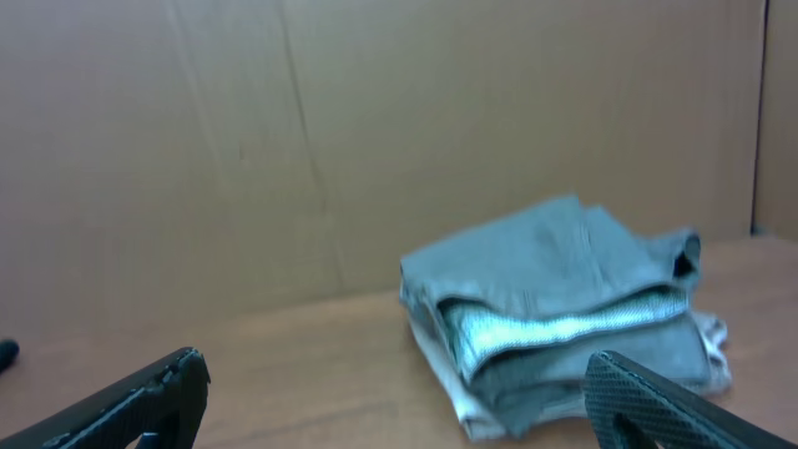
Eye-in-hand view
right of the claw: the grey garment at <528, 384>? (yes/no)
yes

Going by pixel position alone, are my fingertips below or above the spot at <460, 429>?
above

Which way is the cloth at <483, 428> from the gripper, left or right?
right

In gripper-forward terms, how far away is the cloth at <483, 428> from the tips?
around 16.7 cm

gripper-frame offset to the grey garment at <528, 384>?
right 10.4 cm; down 17.8 cm; forward 16.6 cm

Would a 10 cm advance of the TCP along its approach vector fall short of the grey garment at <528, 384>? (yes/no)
yes

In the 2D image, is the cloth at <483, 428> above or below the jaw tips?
below

